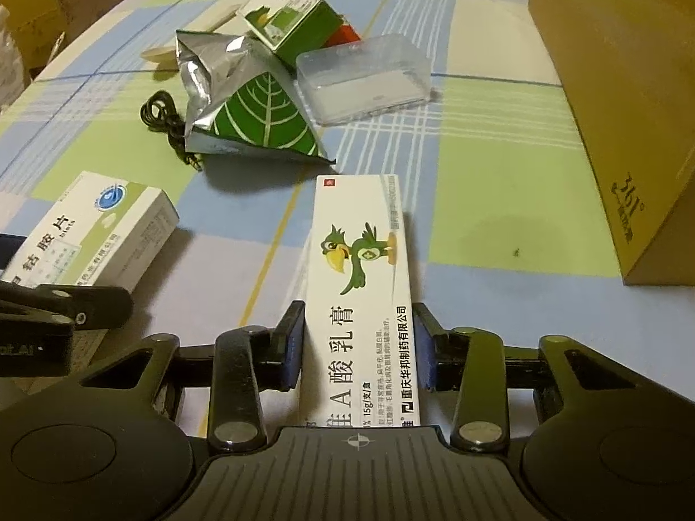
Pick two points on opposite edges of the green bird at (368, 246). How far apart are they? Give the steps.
Actual size ≈ 2.6 cm
Endpoints: (329, 264), (394, 235)
Size in pixels = √((394 − 329)² + (264 − 235)²) = 71 px
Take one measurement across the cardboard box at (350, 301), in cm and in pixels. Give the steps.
Actual size ≈ 3.5 cm
Endpoints: (305, 301), (410, 301)
Size in pixels = 410 − 305 = 105 px
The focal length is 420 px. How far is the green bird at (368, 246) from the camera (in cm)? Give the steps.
Distance = focal length × actual size ÷ size in pixels = 420 × 2.6 ÷ 71 = 15.4 cm
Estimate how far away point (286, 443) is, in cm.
5.5
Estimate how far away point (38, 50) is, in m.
0.91
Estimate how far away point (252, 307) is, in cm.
18.5
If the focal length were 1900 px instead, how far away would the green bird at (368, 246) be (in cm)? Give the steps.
Distance = focal length × actual size ÷ size in pixels = 1900 × 2.6 ÷ 71 = 69.6 cm
